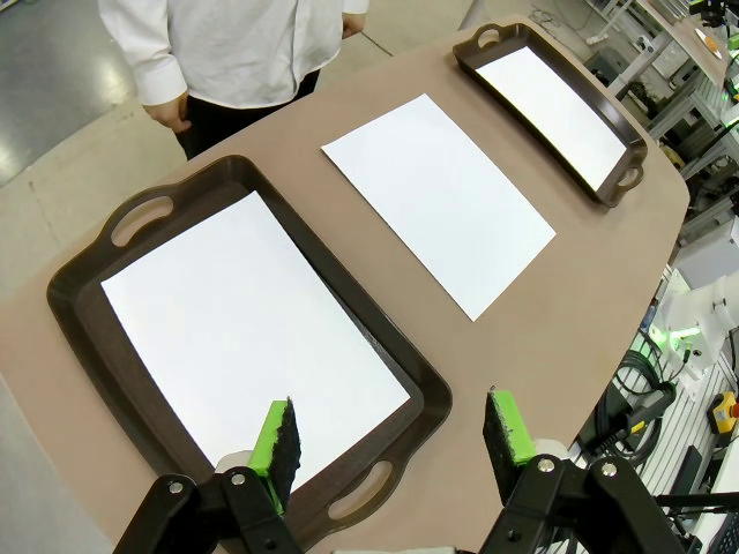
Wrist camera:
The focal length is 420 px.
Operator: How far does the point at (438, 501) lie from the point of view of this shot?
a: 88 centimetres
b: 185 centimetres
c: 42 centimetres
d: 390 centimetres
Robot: c
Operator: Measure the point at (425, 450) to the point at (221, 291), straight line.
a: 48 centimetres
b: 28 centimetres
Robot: b
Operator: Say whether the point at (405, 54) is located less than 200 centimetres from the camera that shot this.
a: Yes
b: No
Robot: a
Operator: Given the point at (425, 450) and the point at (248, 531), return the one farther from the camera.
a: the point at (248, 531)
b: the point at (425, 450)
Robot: b
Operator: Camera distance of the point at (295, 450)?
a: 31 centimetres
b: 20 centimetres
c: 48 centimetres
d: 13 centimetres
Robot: d
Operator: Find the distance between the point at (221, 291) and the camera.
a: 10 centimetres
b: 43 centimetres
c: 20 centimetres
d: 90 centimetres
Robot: b
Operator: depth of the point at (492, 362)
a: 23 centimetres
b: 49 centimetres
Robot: b
